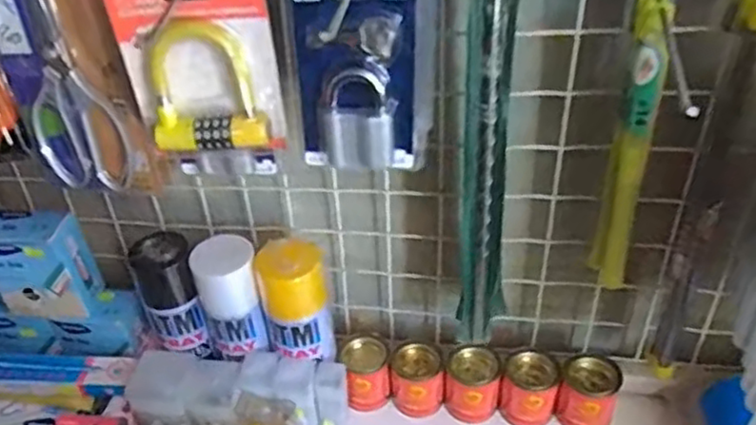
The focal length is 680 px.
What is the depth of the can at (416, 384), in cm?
73.3
